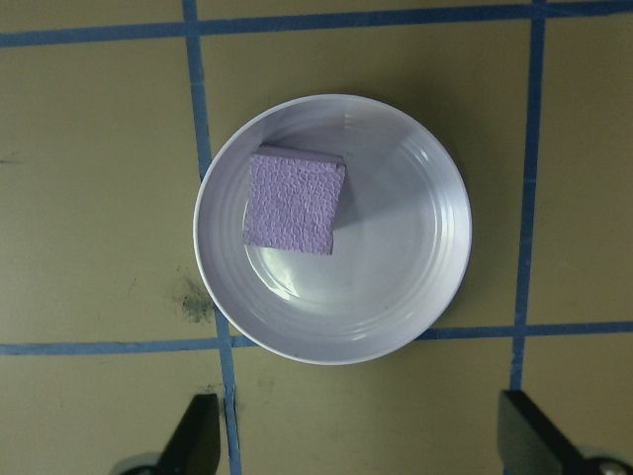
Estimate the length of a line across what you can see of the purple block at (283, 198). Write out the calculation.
Real size: about 5.4 cm
Edge pixels: (251, 194), (336, 205)
Size in pixels = sqrt((336 - 251)^2 + (205 - 194)^2) = 86 px
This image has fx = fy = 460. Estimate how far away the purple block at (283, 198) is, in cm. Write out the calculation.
Depth = focal length * real size / size in pixels = 460 * 5.4 / 86 = 28.9 cm
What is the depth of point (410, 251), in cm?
35.2
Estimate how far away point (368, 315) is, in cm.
36.1
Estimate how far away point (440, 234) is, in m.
0.341
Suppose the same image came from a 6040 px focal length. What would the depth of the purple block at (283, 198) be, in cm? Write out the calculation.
Depth = focal length * real size / size in pixels = 6040 * 5.4 / 86 = 379.3 cm
